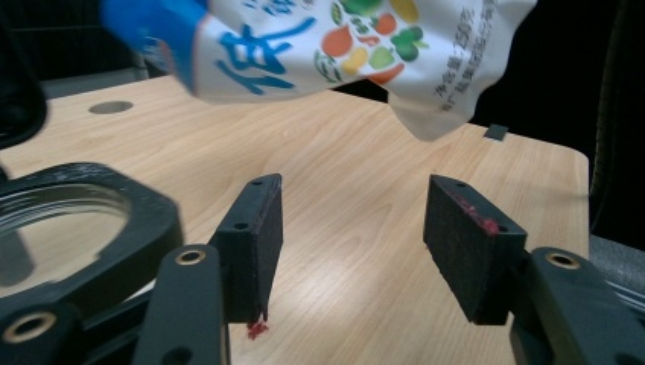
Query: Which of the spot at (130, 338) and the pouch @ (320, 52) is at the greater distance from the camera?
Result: The pouch @ (320, 52)
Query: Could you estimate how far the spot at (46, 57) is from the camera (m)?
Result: 1.315 m
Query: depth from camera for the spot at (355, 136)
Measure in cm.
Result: 37.2 cm
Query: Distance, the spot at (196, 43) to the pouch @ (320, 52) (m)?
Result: 0.059 m
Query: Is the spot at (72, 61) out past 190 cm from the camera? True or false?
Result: False
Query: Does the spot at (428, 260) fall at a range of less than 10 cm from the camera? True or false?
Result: False
